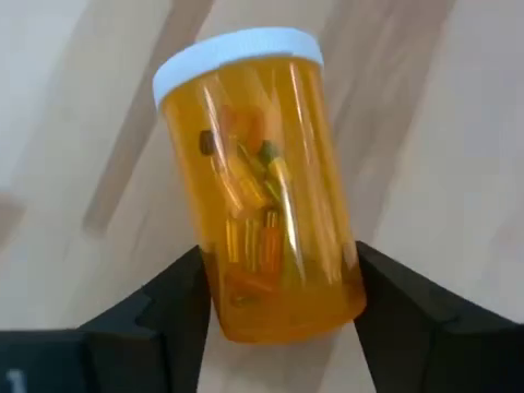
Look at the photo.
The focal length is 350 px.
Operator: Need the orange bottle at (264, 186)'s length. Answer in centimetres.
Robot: 7.2 centimetres
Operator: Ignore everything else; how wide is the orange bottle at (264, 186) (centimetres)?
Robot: 3.7 centimetres
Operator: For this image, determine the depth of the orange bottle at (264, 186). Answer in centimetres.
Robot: 8.0 centimetres
